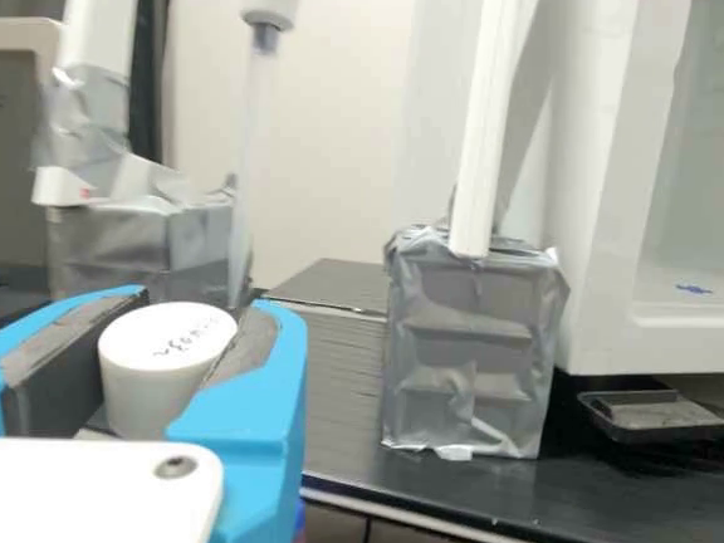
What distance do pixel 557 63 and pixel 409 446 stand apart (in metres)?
0.246

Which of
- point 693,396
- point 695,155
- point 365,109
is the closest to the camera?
point 693,396

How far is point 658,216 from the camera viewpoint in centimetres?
64.1

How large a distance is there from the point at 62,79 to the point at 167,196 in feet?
0.327

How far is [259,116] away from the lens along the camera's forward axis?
12.94 inches

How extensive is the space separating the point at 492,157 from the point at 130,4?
275mm

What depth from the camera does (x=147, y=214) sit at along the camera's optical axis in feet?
1.141

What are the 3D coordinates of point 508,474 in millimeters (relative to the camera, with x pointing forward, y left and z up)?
(291, -77, -107)

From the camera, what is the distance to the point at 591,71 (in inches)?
12.11

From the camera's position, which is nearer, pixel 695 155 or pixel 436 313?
pixel 436 313

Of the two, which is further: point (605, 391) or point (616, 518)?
point (605, 391)

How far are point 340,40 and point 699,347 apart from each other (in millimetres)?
923

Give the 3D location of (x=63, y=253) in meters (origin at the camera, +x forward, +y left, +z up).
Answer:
(0.374, 0.203, 0.012)

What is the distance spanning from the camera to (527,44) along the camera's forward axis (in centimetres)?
36.4

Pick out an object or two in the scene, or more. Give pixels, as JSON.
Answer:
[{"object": "white cap", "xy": [151, 373]}]

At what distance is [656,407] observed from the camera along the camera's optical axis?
13.26 inches

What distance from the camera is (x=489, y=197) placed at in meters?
0.283

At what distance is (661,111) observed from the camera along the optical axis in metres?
0.296
